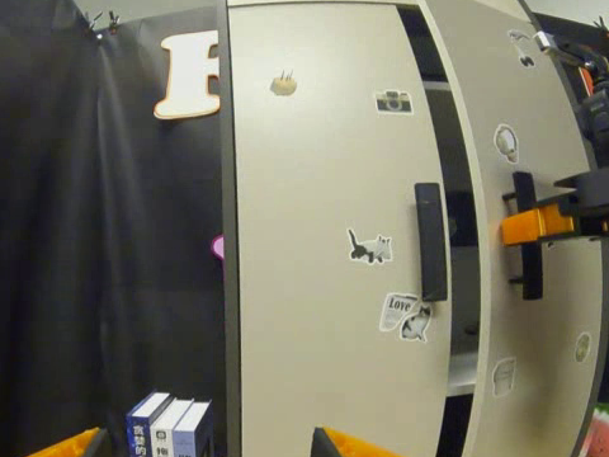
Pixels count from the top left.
In camera coordinates, the spot at 278,88 has a depth of 46.2 centimetres.
When the spot at 187,224 and the spot at 326,411 are compared by camera distance, the farther is the spot at 187,224.
The spot at 136,429 has a depth from the camera of 47.2 centimetres.
Seen from the camera, the spot at 301,351 lies at a depth of 42.6 centimetres.
